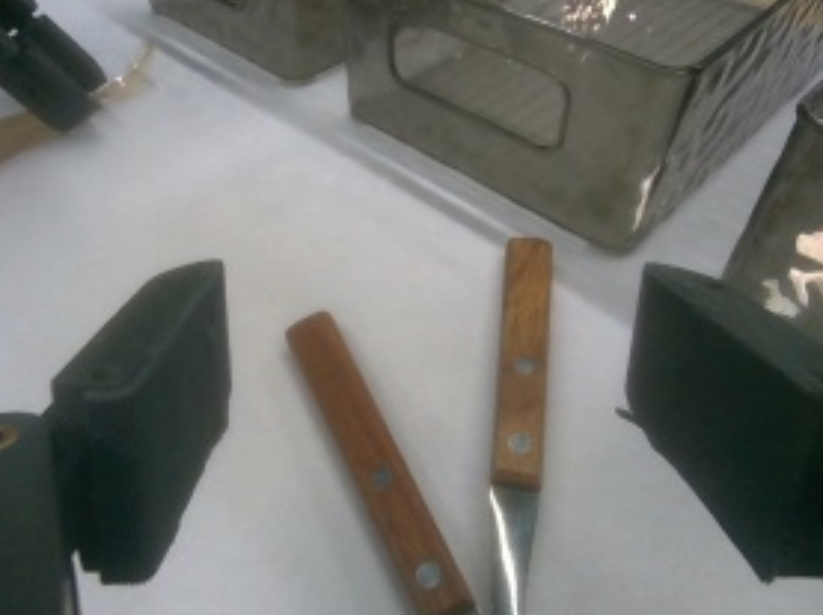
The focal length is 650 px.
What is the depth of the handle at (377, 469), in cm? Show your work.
True size ≈ 1.3 cm
Edge pixels: (355, 480), (401, 458)
Size in pixels = sqrt((401 - 355)^2 + (480 - 458)^2) = 51 px
Distance = focal length * true size / size in pixels = 650 * 1.3 / 51 = 16.6 cm
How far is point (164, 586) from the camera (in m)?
0.160
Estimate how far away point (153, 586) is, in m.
0.160
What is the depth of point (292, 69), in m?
0.333
